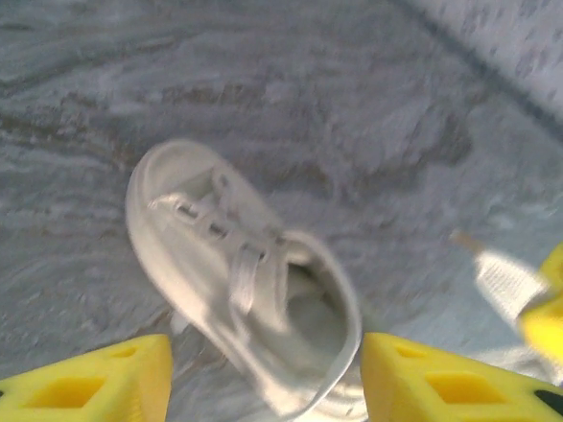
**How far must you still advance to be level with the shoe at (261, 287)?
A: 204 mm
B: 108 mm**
B

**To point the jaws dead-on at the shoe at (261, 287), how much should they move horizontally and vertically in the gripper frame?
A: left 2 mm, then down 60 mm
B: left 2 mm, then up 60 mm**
A

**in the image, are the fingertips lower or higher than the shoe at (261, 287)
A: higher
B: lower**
B

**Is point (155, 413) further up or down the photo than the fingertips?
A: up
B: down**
B

